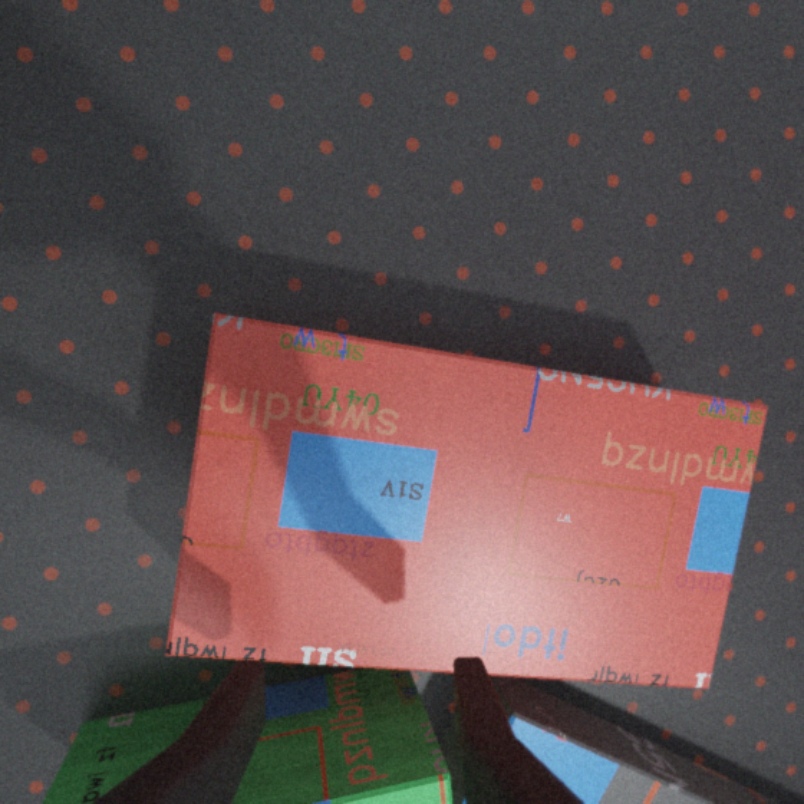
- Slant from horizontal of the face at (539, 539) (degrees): 0
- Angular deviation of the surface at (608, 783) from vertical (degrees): 90
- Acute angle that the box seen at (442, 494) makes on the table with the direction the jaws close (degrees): 11
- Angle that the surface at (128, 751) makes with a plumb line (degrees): 0
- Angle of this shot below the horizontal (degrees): 77
